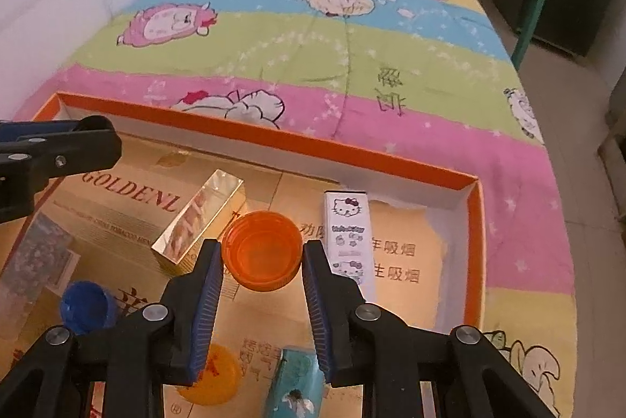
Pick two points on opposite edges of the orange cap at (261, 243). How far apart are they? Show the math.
Actual size: about 3.1 cm
Endpoints: (257, 291), (265, 210)
Apparent size = sqrt((265 - 257)^2 + (291 - 210)^2) = 81 px
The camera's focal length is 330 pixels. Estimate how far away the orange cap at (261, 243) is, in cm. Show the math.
Depth = focal length * actual size / apparent size = 330 * 3.1 / 81 = 12.6 cm
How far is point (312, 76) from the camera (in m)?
0.263
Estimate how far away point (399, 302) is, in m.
0.144
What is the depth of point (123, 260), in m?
0.165
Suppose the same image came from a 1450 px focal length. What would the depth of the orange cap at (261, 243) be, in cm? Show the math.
Depth = focal length * actual size / apparent size = 1450 * 3.1 / 81 = 55.5 cm
